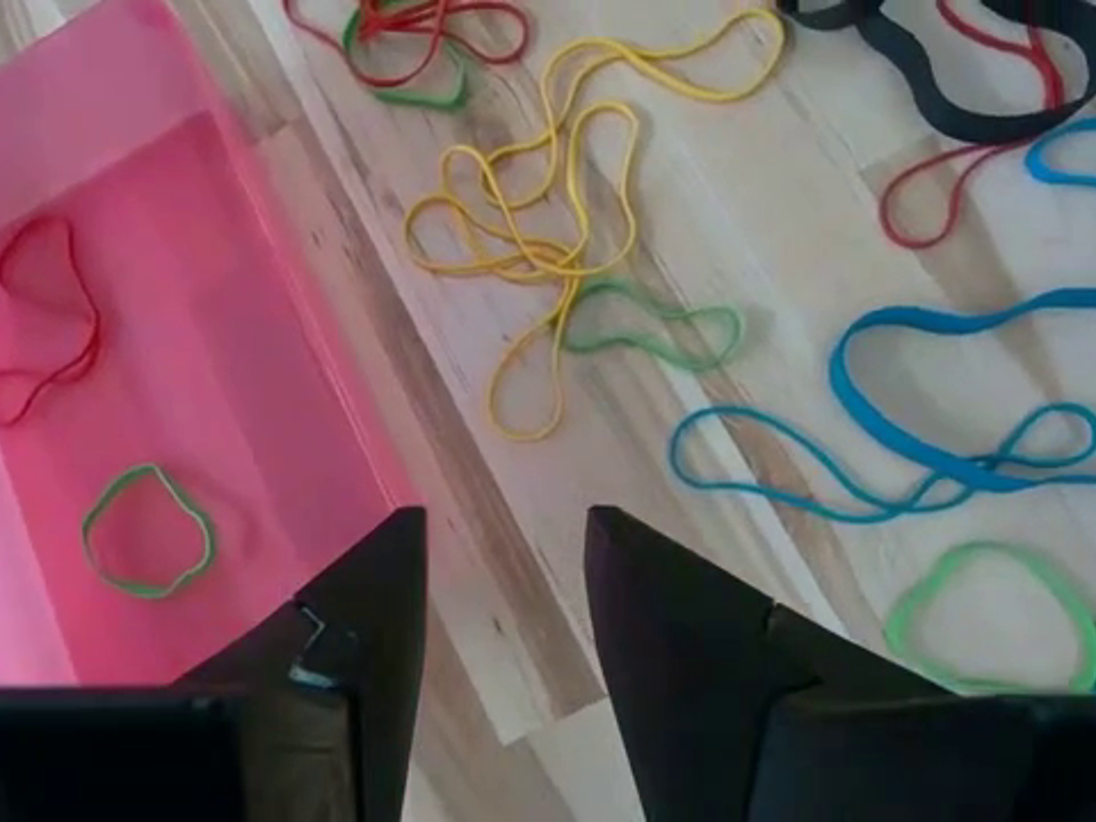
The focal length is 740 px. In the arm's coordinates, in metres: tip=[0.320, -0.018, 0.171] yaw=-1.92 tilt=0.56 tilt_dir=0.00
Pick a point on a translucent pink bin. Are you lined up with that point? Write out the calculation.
Translucent pink bin: pixel (90, 138)
Going straight down, the gripper lands at: (581, 549)
Offset right in the picture ≈ -0.217 m
Offset up in the picture ≈ 0.187 m
Picture right, in the arm's axes = (cos(yaw), sin(yaw)) = (cos(-1.92), sin(-1.92)) = (-0.342, -0.940)
Picture up, in the arm's axes = (-sin(yaw), cos(yaw)) = (0.940, -0.342)
Move = offset right × picture right + offset up × picture up = -0.217 × (-0.342, -0.940) + 0.187 × (0.940, -0.342) = (0.250, 0.140) m
Goal = tip + move = (0.320, -0.018) + (0.250, 0.140) = (0.570, 0.122) m
Length of the move = √(0.250² + 0.140²) = 0.287 m
Lined up (within 0.02 m)? 0.287 ≥ 0.02, so no
